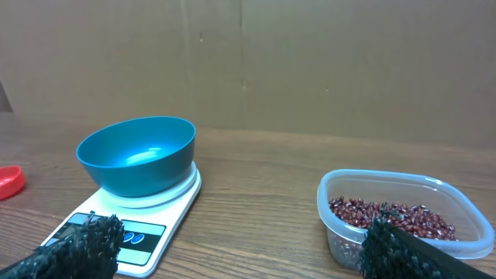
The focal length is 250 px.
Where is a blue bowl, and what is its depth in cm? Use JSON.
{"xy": [135, 155], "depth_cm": 44.1}
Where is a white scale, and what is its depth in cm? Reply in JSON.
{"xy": [150, 214], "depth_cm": 33.9}
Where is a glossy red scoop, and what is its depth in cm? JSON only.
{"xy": [12, 178], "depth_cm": 41.5}
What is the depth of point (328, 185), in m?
0.317
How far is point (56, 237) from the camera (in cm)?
31.5
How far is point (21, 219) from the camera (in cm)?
37.1
